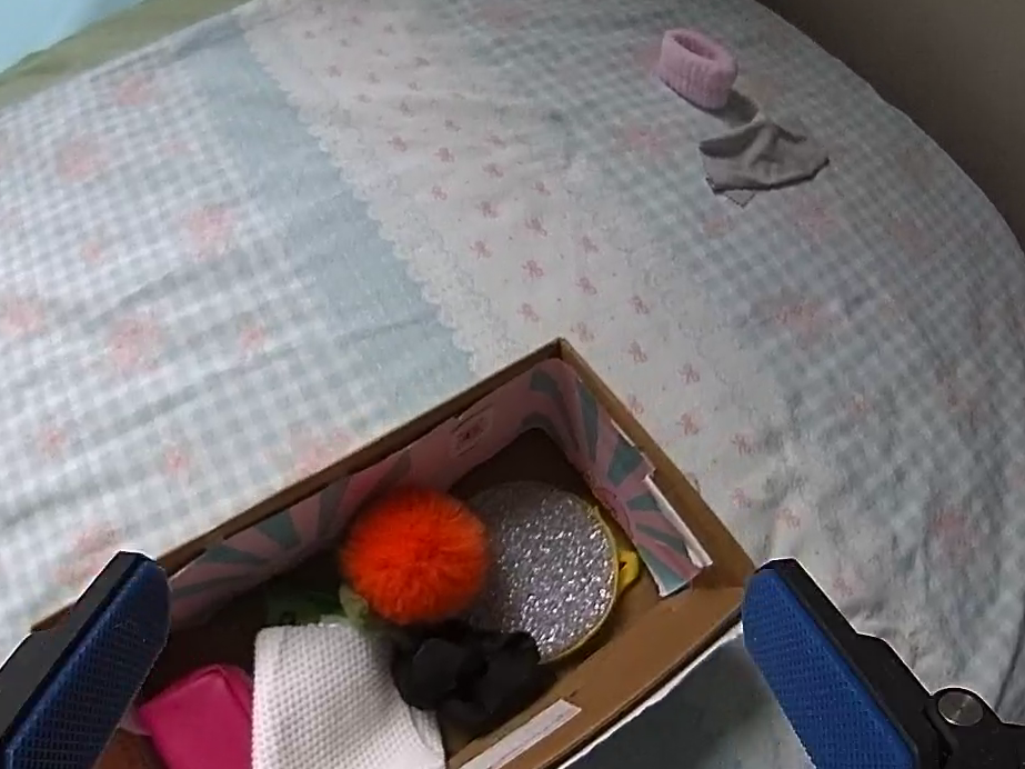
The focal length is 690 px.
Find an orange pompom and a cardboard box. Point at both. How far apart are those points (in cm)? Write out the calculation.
Orange pompom: at (412, 551), depth ~ 32.1 cm
Cardboard box: at (548, 421), depth ~ 40.7 cm
Offset across the image ~ 9.4 cm
Depth offset = 40.7 - 32.1 = 8.6 cm
Total distance = sqrt(offset across the image**2 + depth offset**2) = sqrt(9.4**2 + 8.6**2) = 12.7 cm
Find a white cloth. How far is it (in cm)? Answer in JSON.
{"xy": [338, 742], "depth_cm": 29.9}
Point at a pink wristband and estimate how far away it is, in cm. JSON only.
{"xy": [695, 65], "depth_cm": 53.4}
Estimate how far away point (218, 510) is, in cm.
39.9
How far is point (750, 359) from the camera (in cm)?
45.5
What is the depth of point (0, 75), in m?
0.595
